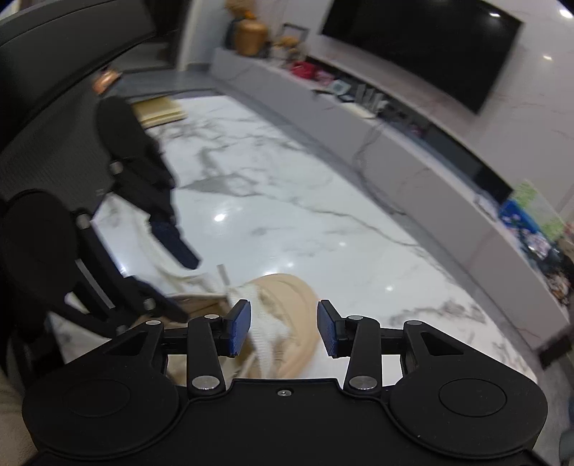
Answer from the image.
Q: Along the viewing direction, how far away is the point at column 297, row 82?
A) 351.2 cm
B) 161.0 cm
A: B)
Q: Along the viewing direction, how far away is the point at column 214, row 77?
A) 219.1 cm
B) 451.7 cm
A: A)
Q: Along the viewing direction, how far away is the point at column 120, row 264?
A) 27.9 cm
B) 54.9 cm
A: A)
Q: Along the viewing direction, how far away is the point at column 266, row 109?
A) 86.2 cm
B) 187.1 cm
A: B)
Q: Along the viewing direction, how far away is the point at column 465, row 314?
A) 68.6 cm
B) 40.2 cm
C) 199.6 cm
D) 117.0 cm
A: B)
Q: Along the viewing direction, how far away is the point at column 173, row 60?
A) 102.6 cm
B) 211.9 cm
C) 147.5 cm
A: B)
